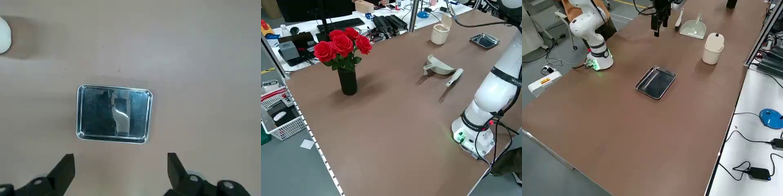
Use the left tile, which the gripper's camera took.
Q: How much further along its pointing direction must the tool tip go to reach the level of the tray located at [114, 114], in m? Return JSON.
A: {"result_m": 0.420}
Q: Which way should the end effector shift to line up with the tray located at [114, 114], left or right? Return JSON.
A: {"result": "left"}
